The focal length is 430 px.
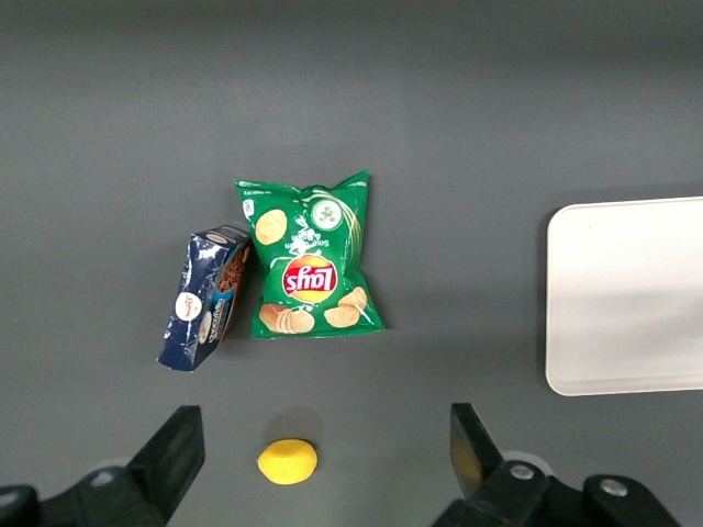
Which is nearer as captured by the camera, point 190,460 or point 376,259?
point 190,460

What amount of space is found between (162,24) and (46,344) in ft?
1.431

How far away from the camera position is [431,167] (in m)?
0.527

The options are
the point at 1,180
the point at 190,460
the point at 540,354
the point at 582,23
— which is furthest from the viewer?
the point at 540,354

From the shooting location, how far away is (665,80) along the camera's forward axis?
0.512 m

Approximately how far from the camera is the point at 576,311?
1.832ft

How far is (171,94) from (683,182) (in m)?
0.643

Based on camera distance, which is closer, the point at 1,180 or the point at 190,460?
the point at 190,460

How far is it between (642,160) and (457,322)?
1.001 ft

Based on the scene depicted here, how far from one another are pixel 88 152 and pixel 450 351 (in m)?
0.527

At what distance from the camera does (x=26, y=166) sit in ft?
1.722

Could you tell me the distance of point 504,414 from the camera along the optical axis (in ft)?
1.936

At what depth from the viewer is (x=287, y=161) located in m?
0.526

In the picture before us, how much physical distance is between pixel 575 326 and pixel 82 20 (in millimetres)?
716

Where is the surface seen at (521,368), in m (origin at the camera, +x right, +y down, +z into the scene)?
(0.227, 0.135, 0.577)

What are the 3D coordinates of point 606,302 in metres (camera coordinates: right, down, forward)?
(0.331, 0.044, 0.556)

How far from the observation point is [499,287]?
21.90 inches

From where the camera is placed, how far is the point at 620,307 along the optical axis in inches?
21.98

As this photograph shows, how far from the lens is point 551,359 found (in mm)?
568

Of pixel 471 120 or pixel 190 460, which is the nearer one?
pixel 190 460

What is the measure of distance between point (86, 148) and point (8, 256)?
0.164 metres

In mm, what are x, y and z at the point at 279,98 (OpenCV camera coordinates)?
(-91, -207, 513)

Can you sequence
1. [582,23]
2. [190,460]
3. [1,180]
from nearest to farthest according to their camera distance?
[190,460]
[1,180]
[582,23]
